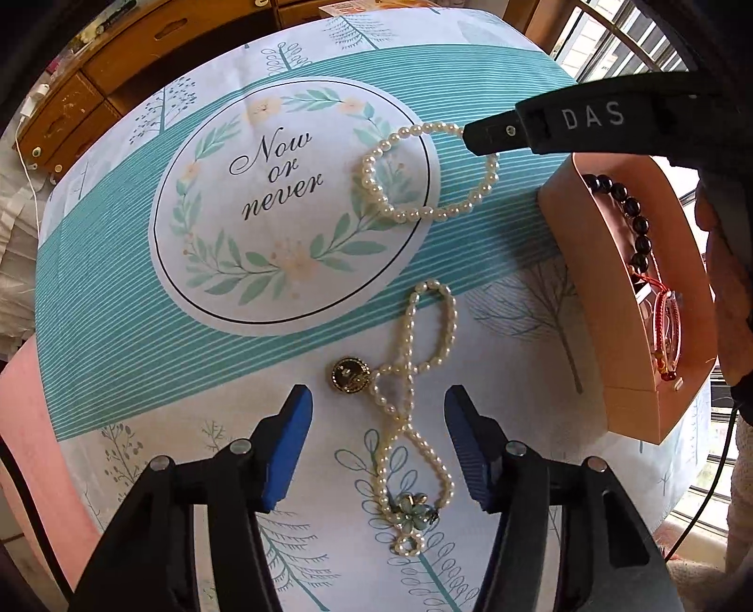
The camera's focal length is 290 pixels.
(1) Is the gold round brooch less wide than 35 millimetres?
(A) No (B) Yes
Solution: (B) Yes
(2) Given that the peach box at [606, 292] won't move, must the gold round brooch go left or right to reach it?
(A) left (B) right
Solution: (B) right
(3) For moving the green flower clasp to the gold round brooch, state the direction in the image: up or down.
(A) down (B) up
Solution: (B) up
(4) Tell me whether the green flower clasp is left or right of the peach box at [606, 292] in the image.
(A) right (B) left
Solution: (B) left
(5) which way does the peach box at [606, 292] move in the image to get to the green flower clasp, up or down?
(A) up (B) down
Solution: (B) down
